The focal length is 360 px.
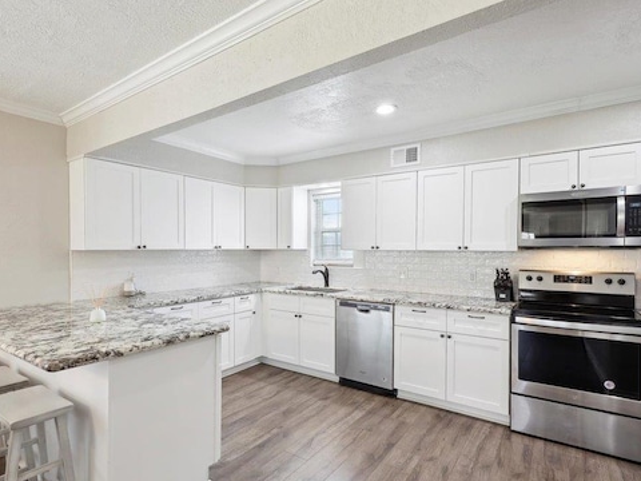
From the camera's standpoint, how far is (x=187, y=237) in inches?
157

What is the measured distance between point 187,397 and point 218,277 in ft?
9.06

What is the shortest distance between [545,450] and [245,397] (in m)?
2.51

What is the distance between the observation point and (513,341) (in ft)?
9.57

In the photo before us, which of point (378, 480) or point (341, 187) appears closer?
point (378, 480)

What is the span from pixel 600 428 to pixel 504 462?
76cm

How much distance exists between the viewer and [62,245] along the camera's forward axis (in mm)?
3216

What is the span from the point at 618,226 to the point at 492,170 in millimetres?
1041

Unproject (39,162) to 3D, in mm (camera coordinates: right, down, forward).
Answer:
(-2430, -670, 3085)

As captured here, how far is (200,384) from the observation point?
2.10 m

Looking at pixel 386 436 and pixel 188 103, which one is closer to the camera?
pixel 188 103

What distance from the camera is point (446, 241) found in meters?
3.62

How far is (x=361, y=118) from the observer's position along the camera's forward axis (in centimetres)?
338

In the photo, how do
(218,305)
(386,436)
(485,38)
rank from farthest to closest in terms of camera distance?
1. (218,305)
2. (386,436)
3. (485,38)

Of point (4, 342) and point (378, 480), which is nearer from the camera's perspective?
point (4, 342)

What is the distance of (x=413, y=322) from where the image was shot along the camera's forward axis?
3.43m

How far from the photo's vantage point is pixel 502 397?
9.75 feet

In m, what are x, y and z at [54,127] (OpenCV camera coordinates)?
(-2.37, -1.00, 3.19)

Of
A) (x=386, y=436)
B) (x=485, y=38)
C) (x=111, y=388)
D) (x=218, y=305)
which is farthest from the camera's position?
(x=218, y=305)

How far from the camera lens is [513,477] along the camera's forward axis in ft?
7.53

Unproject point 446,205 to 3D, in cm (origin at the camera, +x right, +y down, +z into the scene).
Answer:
(123, -34, 363)

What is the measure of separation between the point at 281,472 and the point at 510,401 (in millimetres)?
1893

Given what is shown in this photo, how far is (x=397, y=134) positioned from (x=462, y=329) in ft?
6.71
